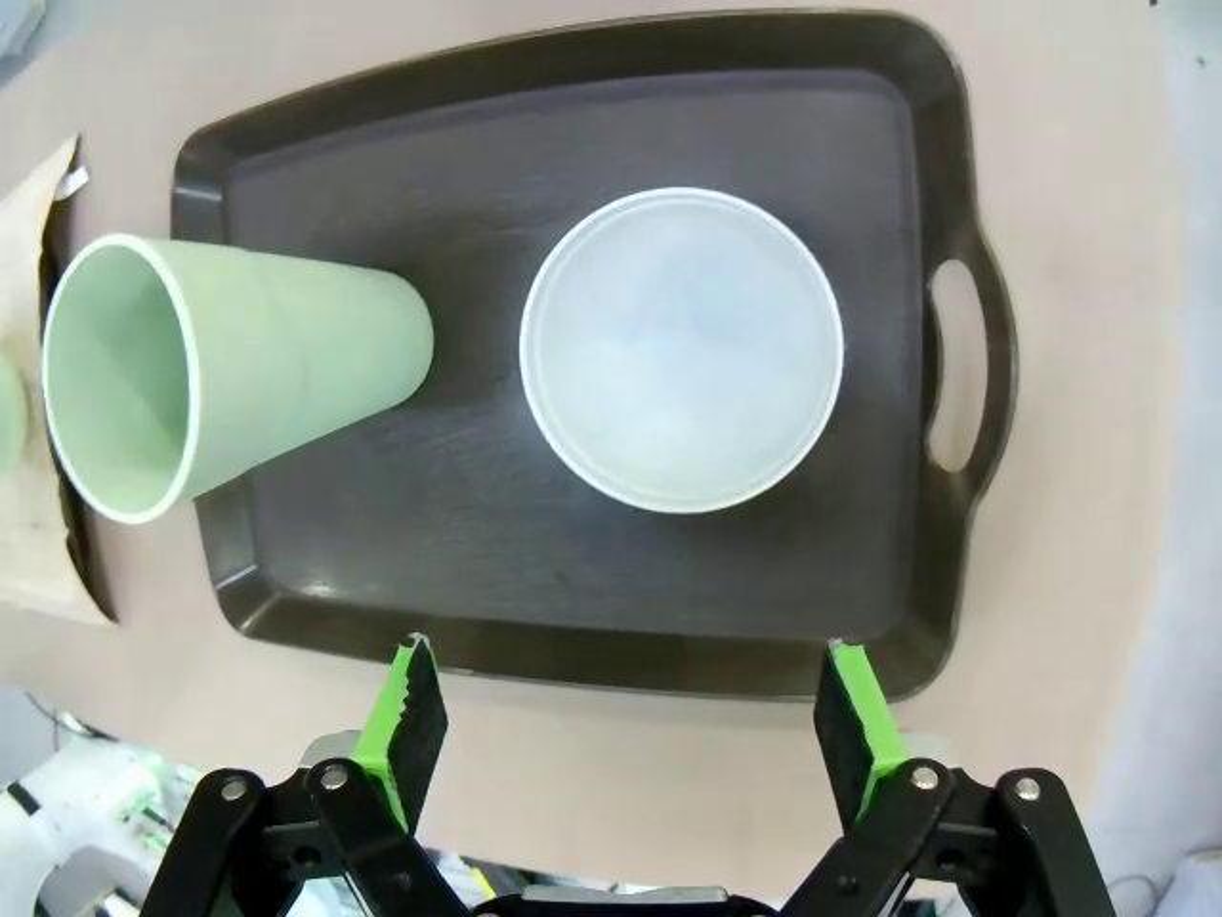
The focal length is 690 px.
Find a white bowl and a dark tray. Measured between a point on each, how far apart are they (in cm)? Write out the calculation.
White bowl: at (680, 348), depth ≈ 28.2 cm
Dark tray: at (440, 170), depth ≈ 29.4 cm
Difference across the image ≈ 14.0 cm
Depth difference = 29.4 - 28.2 = 1.2 cm
Total distance = √(difference across the image² + depth difference²) = √(14.0² + 1.2²) = 14.1 cm
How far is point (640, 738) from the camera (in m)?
0.34
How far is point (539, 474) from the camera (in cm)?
31.8
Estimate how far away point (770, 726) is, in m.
0.33
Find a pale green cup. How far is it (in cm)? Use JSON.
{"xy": [197, 362], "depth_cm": 15.7}
